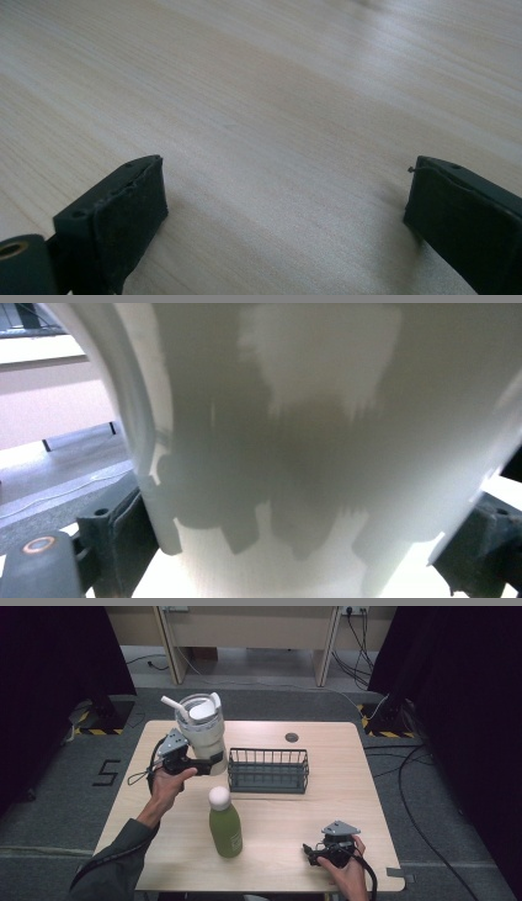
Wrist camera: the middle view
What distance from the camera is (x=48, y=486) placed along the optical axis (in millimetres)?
1519

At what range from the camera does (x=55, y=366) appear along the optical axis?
121.0 cm

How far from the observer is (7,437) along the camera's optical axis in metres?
1.200

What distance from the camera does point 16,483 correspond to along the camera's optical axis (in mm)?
1537

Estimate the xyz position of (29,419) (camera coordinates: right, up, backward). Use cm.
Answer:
(-107.3, 14.1, -122.5)

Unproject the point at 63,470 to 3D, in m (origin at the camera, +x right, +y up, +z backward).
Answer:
(-1.233, -0.125, -1.652)

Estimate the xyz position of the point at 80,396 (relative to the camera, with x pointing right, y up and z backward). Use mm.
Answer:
(-897, 274, -1318)

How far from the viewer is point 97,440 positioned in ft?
6.496

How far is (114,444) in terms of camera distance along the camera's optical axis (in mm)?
1932

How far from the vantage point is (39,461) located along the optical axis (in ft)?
5.714

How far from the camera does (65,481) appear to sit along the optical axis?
5.127 ft

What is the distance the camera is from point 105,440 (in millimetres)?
1980
